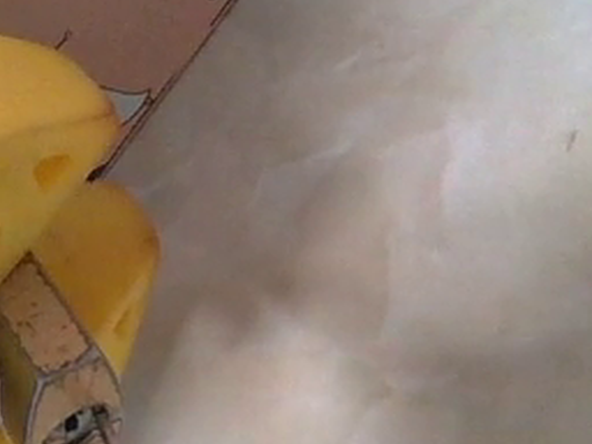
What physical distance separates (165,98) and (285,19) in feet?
0.113

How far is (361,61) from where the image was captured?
13.2 centimetres

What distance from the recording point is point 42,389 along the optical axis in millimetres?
95

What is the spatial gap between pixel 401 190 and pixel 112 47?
0.217 ft

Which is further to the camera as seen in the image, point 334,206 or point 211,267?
point 211,267

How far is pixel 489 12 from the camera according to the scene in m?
0.117

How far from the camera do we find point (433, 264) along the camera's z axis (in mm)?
116

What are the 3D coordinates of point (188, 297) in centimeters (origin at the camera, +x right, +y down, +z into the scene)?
(-1.9, 1.3, 15.5)

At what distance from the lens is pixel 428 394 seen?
0.113 meters

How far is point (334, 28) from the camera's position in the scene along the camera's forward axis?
13.8 centimetres

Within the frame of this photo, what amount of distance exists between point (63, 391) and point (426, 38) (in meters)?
0.065

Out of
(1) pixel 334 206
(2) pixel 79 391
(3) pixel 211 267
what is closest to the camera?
(2) pixel 79 391

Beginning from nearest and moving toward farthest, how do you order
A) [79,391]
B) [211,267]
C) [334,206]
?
[79,391]
[334,206]
[211,267]

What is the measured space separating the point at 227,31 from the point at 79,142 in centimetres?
6.4

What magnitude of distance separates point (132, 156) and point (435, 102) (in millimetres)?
75

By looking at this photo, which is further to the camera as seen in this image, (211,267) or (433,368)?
(211,267)

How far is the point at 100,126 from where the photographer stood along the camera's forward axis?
0.343 feet

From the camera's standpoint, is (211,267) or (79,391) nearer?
(79,391)

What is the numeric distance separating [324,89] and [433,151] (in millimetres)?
25

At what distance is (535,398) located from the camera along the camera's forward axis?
102 millimetres

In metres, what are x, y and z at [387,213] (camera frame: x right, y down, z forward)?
(0.012, -0.001, 0.123)

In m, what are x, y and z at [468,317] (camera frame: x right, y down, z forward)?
(0.020, 0.011, 0.111)

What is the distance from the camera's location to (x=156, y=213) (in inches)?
6.60
